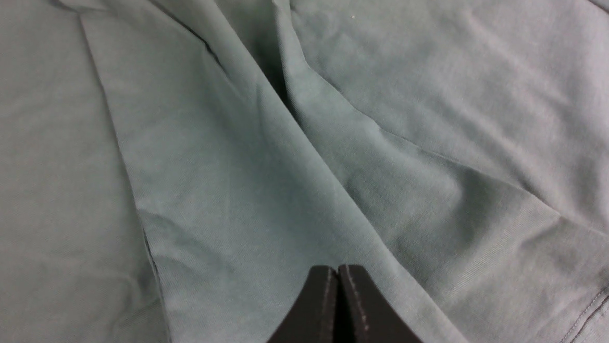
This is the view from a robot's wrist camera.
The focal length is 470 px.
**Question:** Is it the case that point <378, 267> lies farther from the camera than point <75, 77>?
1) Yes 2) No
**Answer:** 2

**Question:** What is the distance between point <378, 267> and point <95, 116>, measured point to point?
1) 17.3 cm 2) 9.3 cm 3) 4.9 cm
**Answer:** 1

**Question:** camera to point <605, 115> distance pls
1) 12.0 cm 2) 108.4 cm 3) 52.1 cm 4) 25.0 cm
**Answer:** 4

